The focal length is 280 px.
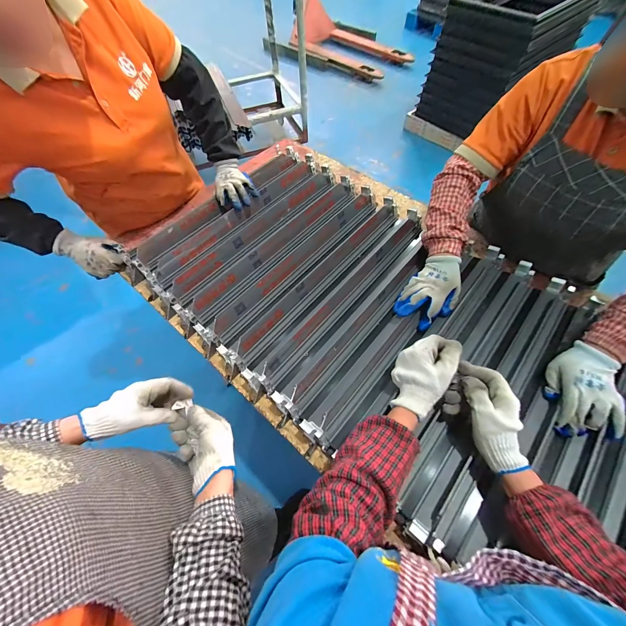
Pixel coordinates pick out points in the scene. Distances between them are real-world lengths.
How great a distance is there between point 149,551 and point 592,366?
0.673 meters

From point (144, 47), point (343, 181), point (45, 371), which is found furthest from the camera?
point (45, 371)

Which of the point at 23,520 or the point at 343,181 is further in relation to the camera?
the point at 343,181

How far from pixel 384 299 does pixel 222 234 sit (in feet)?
1.427

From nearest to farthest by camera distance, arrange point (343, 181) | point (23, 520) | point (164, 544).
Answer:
1. point (23, 520)
2. point (164, 544)
3. point (343, 181)

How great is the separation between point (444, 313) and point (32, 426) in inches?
27.97

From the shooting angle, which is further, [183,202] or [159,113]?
[183,202]

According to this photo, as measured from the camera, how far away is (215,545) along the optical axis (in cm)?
33.8

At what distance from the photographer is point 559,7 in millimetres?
1535

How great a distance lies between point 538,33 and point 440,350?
2293mm

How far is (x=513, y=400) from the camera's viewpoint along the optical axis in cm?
40.8

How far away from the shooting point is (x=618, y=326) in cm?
46.0

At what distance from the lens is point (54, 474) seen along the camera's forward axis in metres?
0.265

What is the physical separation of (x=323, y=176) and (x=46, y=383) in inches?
65.40

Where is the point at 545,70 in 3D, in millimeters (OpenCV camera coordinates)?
(420, -438, 504)

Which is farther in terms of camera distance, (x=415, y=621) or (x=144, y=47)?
(x=144, y=47)

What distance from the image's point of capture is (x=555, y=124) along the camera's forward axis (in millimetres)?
509

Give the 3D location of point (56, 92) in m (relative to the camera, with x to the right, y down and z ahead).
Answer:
(-0.432, -0.372, 0.471)

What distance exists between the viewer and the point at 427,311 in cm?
56.4

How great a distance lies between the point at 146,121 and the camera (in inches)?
23.42

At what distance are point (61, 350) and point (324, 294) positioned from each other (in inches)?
62.10

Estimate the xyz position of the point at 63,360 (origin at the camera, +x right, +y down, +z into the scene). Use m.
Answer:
(-1.284, 0.246, 1.437)

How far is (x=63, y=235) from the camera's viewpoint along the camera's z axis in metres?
0.645
